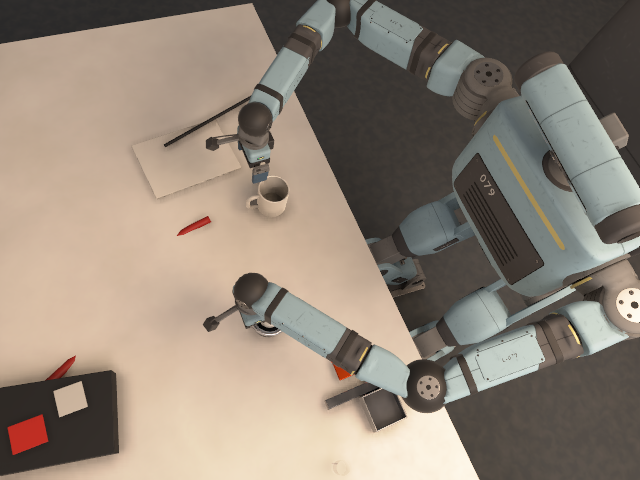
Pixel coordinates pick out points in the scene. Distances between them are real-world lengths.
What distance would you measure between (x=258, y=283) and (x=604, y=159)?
669 millimetres

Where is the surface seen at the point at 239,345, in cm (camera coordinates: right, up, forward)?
(-20.5, -26.9, 125.9)

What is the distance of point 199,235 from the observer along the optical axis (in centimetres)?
135.9

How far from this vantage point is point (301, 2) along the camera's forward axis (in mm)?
2809

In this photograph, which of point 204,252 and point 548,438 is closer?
point 204,252

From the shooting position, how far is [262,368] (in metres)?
1.246

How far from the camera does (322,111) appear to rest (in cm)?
252.6

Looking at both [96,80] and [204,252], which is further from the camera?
[96,80]

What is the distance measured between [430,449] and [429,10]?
8.516ft

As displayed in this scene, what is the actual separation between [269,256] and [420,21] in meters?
2.166

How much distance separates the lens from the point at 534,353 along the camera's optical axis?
93.9 cm

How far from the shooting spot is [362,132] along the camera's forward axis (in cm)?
251.5

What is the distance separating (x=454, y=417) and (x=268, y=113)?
151.7 cm

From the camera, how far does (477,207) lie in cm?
117.4

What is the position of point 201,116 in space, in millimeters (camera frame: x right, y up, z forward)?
(-364, 379, 1514)

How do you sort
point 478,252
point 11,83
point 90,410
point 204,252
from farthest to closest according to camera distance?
point 478,252 → point 11,83 → point 204,252 → point 90,410

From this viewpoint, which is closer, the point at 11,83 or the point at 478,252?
the point at 11,83

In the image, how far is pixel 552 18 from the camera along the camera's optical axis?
3120mm

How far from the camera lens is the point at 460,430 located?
6.561 feet

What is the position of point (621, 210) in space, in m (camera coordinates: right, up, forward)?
(0.486, 0.048, 0.795)

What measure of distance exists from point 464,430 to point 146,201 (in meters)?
1.522

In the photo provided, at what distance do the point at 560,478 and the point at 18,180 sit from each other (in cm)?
220.9

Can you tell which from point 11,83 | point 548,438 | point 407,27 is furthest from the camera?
point 548,438
